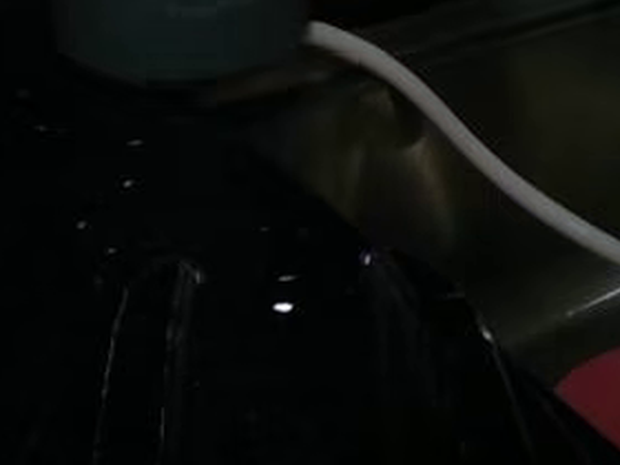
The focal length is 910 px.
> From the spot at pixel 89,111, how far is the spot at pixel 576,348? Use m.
About 0.324 metres
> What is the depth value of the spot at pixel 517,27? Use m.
About 0.460 metres
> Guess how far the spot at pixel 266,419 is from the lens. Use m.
About 0.189 metres
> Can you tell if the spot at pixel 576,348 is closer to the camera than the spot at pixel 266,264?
No
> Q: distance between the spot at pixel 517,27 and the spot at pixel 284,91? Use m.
About 0.141 metres
